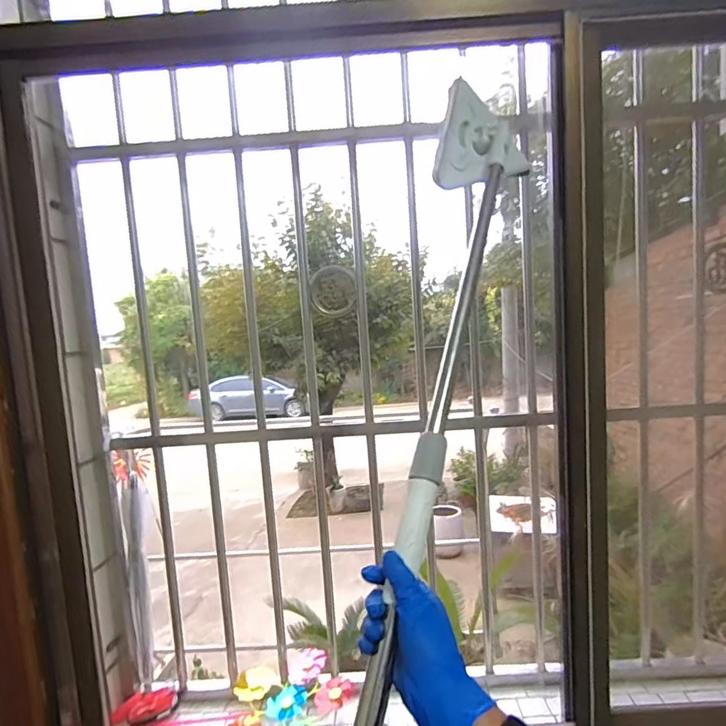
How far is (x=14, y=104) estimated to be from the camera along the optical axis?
80.3 cm

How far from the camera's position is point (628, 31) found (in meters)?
1.573

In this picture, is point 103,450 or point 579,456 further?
point 103,450

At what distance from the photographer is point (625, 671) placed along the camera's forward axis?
3.292 feet

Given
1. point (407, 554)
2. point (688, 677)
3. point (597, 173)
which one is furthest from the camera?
point (688, 677)

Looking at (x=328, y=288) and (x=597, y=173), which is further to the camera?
(x=328, y=288)

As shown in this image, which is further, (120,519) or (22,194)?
(120,519)

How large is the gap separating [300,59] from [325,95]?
8.2cm

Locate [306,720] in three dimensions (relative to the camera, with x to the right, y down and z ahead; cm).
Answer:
(-12.5, 79.8, 99.2)

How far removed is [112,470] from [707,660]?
1.462 metres

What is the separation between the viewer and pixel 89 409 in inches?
42.21

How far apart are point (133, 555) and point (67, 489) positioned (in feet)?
1.138

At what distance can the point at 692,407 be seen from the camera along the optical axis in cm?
97.7

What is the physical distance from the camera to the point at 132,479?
112.5 centimetres

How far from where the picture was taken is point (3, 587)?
816 millimetres

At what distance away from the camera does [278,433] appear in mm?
1052

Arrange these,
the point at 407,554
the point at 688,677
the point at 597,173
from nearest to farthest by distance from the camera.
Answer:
the point at 407,554 < the point at 597,173 < the point at 688,677

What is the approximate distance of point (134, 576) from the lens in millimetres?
1104

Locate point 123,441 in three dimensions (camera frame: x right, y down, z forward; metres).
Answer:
(-0.549, 0.183, 1.078)

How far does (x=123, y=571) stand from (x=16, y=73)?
101.1cm

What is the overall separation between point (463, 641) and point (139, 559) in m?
1.692

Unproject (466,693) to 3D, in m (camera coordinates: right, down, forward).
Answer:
(0.081, 0.257, 0.341)

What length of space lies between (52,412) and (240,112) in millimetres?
715
